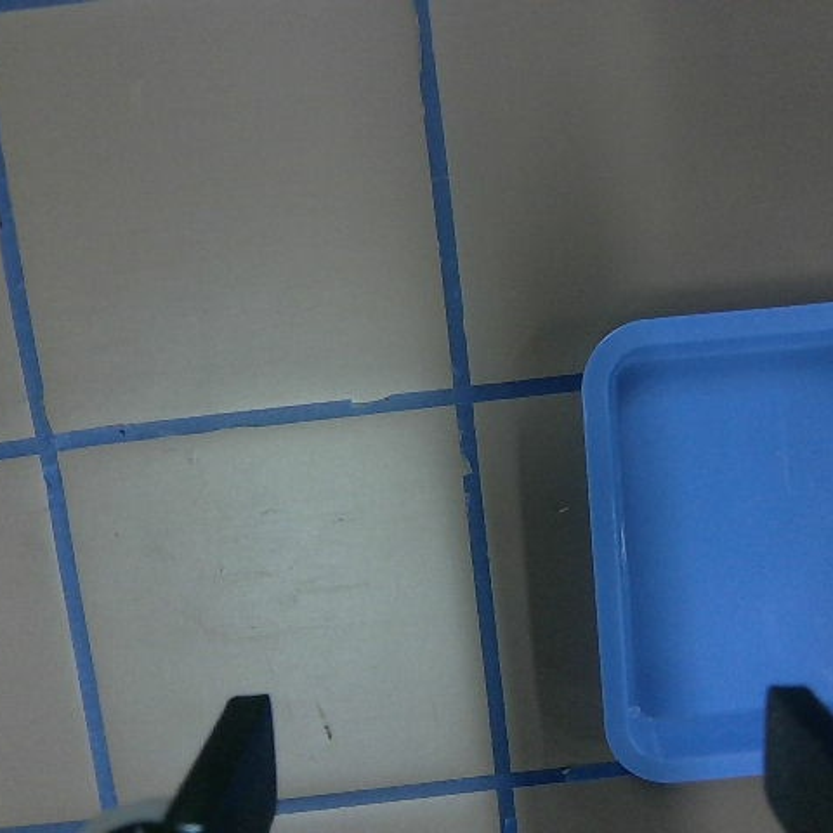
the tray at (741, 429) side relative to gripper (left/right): right
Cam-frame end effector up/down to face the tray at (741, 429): up
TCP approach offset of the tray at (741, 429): 31.1 cm
